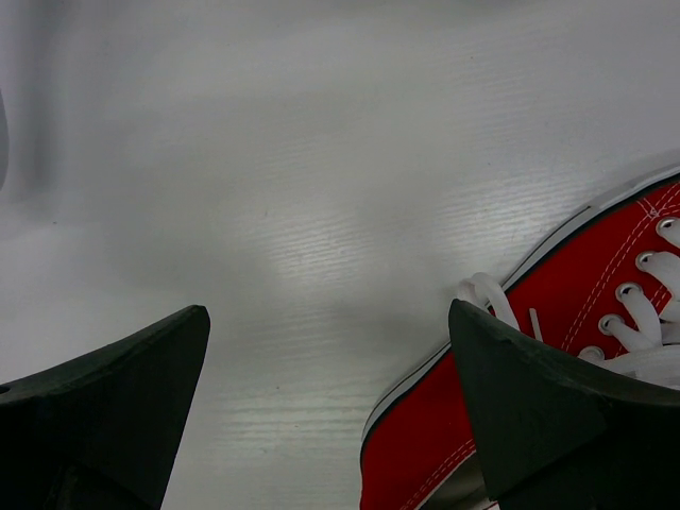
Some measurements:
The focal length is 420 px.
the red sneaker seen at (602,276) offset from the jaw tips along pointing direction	1.1 in.
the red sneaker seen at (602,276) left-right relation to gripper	Right.
